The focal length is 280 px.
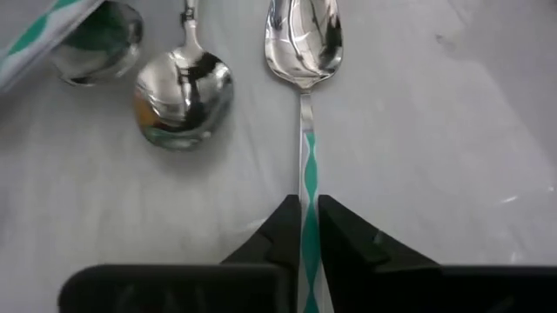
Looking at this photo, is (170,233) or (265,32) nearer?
(170,233)

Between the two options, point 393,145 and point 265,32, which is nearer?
point 393,145

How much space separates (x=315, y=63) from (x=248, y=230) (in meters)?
0.083

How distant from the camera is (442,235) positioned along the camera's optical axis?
10.6cm

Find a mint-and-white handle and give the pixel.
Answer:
[311, 178]

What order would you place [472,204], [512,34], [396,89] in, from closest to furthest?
1. [472,204]
2. [396,89]
3. [512,34]

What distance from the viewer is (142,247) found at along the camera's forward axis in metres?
0.117

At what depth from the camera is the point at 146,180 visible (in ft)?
0.411

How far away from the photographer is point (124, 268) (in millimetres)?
36

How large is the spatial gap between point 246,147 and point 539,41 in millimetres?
167

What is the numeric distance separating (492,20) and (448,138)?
87 millimetres

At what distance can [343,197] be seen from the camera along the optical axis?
0.372 ft

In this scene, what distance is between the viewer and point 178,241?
119 mm

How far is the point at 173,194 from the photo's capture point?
0.125 m

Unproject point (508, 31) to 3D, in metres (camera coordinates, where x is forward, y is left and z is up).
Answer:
(0.152, -0.124, 0.069)

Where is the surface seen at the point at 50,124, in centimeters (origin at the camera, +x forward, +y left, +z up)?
(13.0, 10.7, 1.6)

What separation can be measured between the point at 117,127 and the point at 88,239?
2.00 inches

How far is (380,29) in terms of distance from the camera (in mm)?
142
